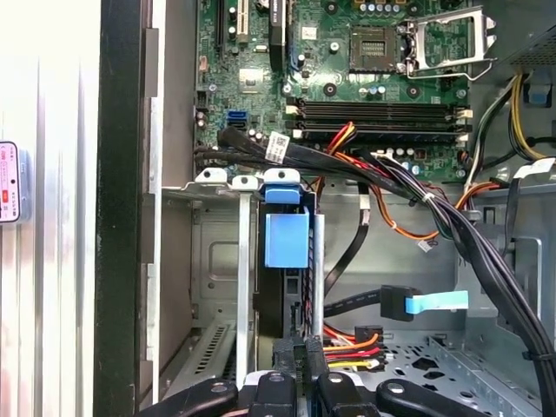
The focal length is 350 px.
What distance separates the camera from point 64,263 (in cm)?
32.6

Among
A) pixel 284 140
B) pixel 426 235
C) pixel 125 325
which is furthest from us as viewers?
pixel 426 235

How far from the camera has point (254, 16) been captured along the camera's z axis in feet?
1.01

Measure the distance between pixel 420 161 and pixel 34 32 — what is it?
38.0cm

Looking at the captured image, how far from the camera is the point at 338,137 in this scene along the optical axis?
0.797ft

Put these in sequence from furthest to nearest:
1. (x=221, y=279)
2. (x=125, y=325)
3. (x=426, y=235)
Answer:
(x=221, y=279)
(x=426, y=235)
(x=125, y=325)

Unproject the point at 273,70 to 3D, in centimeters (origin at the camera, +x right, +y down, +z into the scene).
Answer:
(-0.3, -12.7, 30.9)

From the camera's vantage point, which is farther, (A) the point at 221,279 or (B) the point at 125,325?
(A) the point at 221,279

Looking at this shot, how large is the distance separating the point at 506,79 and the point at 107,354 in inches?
14.55

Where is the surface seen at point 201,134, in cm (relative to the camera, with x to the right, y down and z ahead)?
(-6.6, -6.9, 30.6)

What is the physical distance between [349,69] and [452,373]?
262mm

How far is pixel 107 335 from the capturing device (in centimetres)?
15.0

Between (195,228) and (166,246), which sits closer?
(166,246)

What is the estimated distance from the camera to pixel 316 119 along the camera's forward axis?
29.8 cm

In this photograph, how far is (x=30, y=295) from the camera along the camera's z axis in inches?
12.83

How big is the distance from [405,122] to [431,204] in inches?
3.78

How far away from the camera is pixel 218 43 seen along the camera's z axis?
0.30 m

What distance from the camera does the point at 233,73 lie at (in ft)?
1.01

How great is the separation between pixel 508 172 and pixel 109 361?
34.8 cm

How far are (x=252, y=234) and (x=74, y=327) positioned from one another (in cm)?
25.6

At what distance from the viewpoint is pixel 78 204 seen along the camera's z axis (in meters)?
0.33

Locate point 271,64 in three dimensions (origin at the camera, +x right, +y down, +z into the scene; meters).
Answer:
(-0.004, -0.118, 0.275)

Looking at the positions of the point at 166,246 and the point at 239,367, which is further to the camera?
the point at 166,246
